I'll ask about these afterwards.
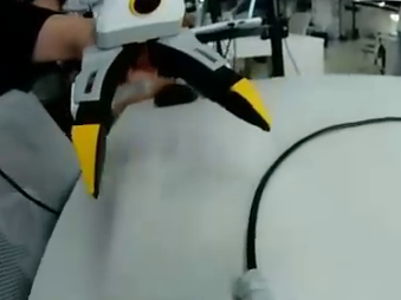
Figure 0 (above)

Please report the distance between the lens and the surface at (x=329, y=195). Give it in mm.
194 mm

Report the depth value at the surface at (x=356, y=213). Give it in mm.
168 mm

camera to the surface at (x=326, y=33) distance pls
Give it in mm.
4480 mm

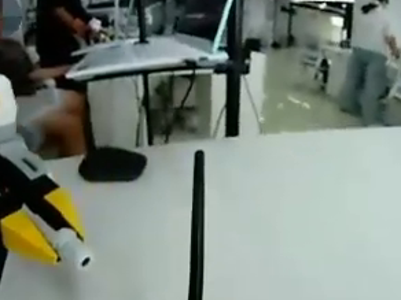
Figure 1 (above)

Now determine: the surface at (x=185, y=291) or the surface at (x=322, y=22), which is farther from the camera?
The surface at (x=322, y=22)

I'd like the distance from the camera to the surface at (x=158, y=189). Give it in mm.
379 mm

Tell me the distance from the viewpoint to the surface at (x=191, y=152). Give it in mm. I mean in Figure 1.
482 mm

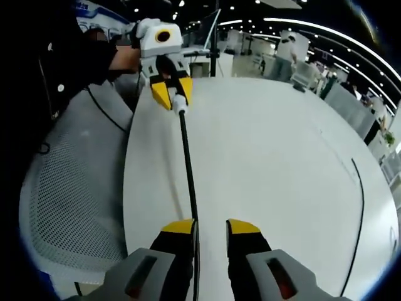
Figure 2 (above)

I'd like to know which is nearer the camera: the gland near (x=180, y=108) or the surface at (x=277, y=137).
The gland near (x=180, y=108)

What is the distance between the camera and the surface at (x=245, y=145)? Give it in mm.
279 mm

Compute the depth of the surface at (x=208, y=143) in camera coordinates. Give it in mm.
282 mm

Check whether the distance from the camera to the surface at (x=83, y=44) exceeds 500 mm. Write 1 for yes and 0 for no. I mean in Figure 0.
0

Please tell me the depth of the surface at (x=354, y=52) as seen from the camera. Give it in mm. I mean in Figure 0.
4078 mm

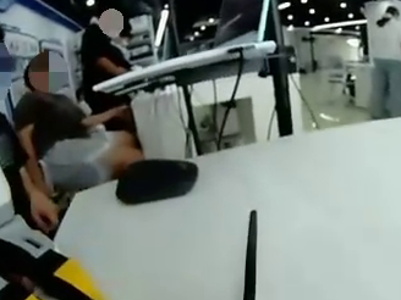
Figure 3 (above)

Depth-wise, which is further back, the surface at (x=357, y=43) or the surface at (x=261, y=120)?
The surface at (x=357, y=43)

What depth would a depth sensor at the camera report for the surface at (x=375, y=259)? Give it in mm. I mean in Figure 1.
259 mm

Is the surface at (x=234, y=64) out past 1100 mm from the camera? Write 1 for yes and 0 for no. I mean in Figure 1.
0

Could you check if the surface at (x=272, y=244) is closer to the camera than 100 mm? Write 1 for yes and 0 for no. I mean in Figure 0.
0

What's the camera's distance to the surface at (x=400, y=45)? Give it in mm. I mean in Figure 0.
2349 mm

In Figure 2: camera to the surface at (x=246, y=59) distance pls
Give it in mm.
4127 mm

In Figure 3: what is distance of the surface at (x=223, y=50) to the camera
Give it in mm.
347 mm

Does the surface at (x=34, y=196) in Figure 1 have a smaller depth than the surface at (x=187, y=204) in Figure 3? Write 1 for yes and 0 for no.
1

